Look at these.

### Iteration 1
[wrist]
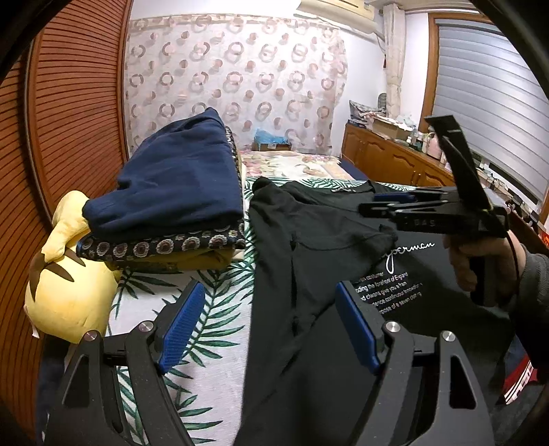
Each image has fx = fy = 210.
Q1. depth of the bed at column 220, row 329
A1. 15.7 cm

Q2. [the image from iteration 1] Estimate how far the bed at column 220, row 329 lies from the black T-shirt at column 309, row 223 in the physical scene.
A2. 17.9 cm

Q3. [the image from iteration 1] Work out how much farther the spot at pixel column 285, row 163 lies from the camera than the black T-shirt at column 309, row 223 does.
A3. 98.7 cm


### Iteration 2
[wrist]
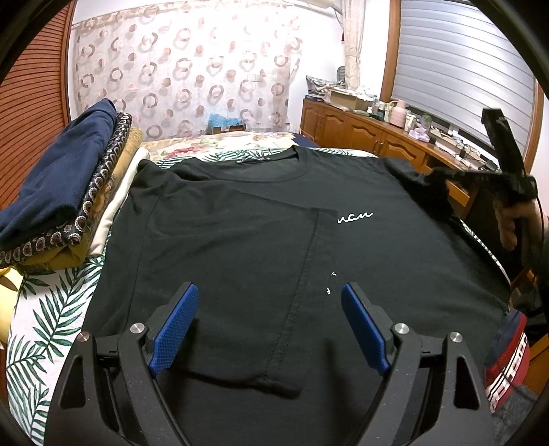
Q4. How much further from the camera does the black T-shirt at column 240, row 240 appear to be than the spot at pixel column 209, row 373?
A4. 8.7 cm

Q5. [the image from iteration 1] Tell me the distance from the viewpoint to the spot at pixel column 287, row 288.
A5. 19.0 cm


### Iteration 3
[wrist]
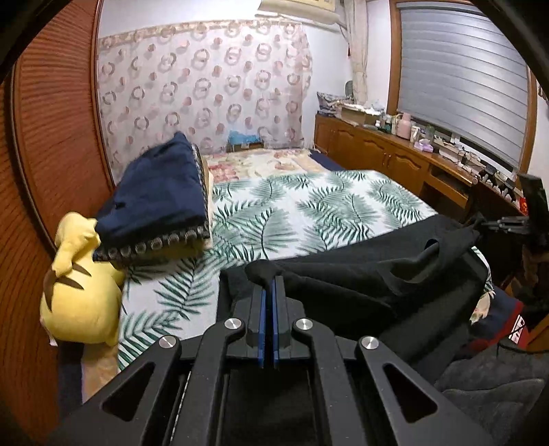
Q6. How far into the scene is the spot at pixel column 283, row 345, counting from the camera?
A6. 6.5 cm

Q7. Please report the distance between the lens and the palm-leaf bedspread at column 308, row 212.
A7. 38.8 cm

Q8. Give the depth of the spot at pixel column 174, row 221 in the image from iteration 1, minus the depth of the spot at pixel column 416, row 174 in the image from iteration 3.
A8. -103.2 cm

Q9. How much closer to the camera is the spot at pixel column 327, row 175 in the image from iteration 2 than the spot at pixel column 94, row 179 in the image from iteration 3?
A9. 47.1 cm

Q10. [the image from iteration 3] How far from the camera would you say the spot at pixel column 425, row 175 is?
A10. 112.7 cm

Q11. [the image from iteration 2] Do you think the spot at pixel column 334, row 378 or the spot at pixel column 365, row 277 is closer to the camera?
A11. the spot at pixel column 334, row 378

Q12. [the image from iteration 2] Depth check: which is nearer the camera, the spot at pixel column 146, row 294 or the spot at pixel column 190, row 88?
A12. the spot at pixel column 146, row 294

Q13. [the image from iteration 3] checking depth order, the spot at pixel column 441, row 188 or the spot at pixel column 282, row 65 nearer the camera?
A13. the spot at pixel column 441, row 188

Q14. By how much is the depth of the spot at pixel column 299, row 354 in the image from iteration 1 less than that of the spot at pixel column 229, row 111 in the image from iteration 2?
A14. 161.7 cm

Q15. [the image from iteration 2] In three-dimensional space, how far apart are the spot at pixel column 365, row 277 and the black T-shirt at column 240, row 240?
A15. 11.5 cm

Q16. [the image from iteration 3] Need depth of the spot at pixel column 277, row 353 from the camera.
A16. 6.2 cm

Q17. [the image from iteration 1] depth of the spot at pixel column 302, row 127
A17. 195.0 cm

